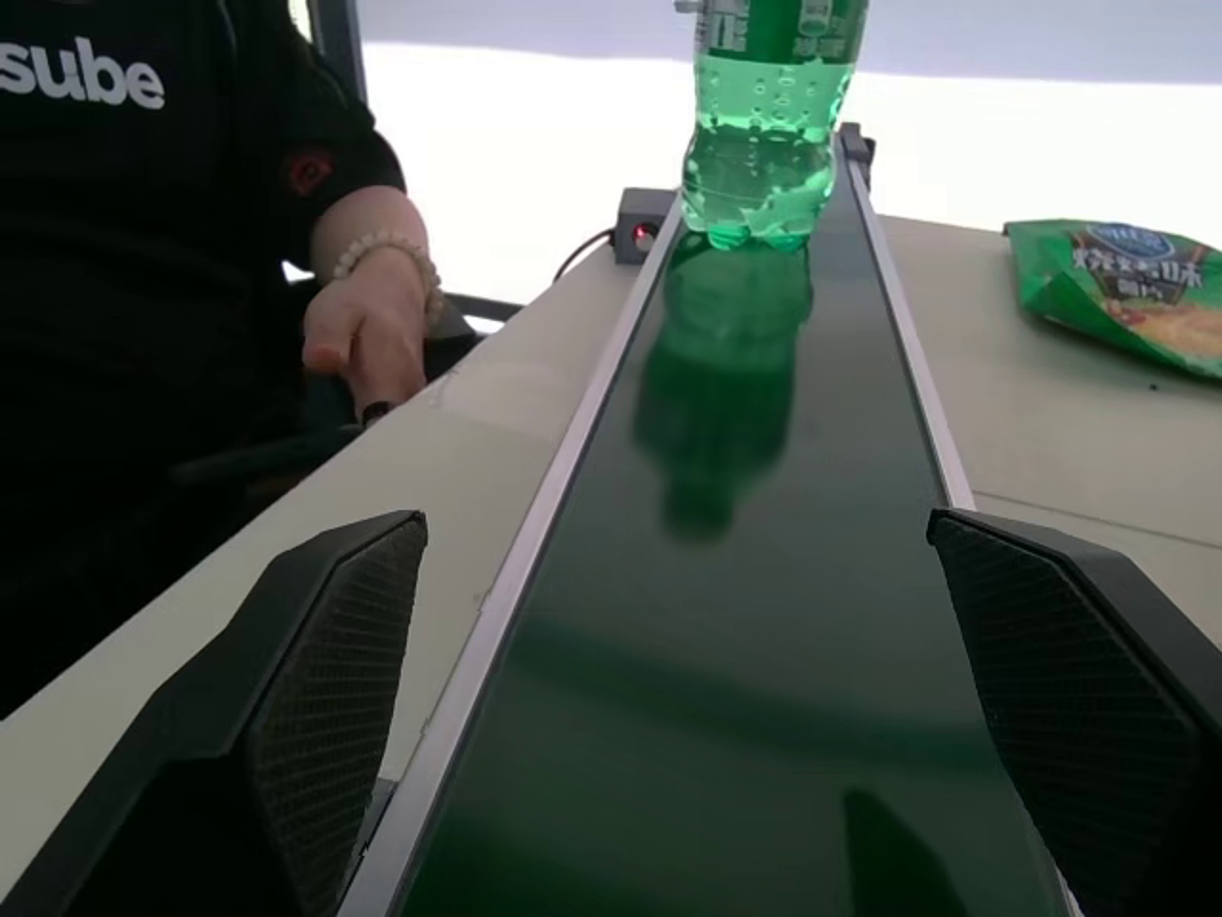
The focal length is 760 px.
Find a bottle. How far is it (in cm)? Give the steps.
Pixel: (774, 58)
Edge pixels: (698, 116), (833, 128)
Size in pixels = √((833 - 698)² + (128 - 116)²) = 136 px
Real size ≈ 4.9 cm
Distance = focal length · real size / size in pixels = 760 · 4.9 / 136 = 27.4 cm
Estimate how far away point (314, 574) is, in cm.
7.5
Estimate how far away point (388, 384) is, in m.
0.414
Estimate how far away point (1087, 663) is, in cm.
7.0
